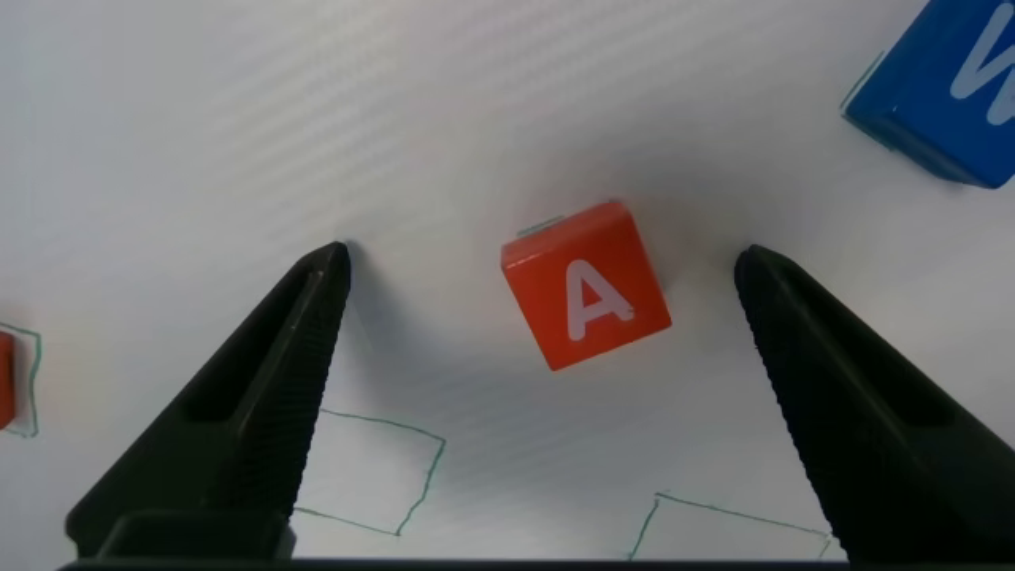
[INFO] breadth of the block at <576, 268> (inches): 1.1
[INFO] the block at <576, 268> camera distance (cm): 10.9
